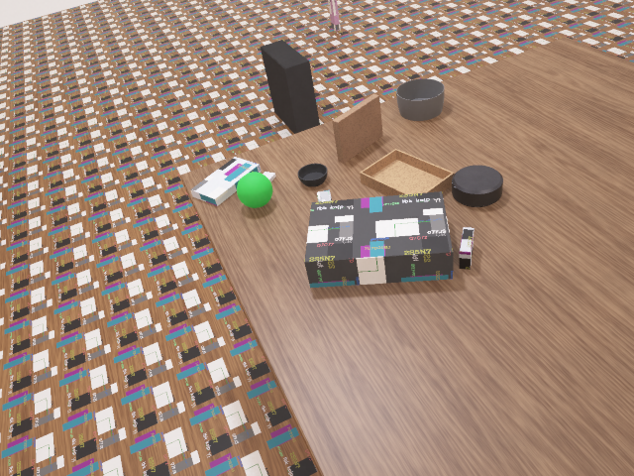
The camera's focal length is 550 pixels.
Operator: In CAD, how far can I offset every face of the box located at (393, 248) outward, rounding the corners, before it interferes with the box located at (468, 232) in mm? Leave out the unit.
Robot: 12
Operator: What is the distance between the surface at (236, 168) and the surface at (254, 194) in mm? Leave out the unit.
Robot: 153
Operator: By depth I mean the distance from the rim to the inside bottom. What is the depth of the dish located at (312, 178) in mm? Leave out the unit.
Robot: 17
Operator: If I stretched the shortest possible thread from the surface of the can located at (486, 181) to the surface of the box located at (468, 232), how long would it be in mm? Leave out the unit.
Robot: 93
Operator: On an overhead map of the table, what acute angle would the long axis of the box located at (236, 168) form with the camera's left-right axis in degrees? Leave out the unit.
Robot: 53
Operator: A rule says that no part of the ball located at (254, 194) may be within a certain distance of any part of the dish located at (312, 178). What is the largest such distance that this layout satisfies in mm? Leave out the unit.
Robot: 58
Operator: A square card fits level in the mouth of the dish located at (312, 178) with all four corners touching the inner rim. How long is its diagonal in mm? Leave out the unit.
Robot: 55
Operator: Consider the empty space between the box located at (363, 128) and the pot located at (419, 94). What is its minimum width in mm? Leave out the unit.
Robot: 76
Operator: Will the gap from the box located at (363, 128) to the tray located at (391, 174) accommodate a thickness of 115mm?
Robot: No.
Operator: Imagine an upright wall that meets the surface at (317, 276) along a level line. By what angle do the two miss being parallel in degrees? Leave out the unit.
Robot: 0
